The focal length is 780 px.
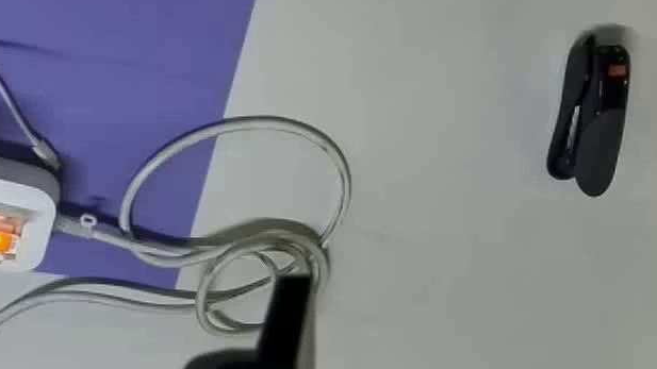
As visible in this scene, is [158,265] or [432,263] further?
[432,263]

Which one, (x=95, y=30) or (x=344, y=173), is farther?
(x=344, y=173)

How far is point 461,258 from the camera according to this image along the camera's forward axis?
2.390 feet

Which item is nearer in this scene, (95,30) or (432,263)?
(95,30)

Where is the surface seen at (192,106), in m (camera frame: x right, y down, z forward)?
(-0.102, -0.058, 0.603)

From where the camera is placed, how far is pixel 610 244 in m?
0.76

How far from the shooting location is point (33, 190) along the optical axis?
1.849 ft

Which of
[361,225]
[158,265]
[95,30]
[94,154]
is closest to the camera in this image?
[95,30]

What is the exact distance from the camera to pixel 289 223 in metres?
0.67

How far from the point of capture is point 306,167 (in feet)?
2.12

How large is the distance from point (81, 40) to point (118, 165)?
9.9cm

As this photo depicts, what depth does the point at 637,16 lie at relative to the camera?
64.5 centimetres

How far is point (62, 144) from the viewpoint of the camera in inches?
23.48

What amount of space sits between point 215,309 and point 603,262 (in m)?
0.39

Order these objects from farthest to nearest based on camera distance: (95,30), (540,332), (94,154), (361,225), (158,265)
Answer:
(540,332) → (361,225) → (158,265) → (94,154) → (95,30)

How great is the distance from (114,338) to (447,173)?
32.4 cm

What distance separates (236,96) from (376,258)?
20.3 cm

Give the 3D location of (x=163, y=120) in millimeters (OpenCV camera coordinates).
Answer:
(-123, -48, 603)

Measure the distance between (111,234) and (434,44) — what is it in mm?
294

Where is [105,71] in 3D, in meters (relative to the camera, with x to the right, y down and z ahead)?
(-0.158, -0.080, 0.577)

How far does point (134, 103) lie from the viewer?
0.59 m

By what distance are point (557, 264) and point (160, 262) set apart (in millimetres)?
380

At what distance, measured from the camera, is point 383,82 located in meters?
0.63
